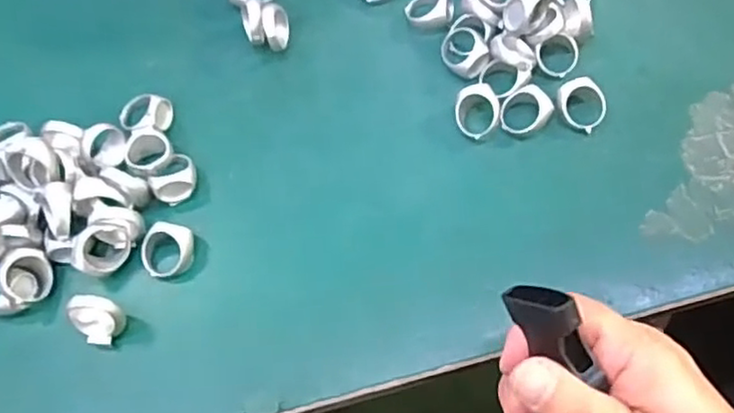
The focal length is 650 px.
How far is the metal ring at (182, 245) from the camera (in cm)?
32.2
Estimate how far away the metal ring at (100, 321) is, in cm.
30.4
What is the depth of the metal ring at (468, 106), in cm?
34.4
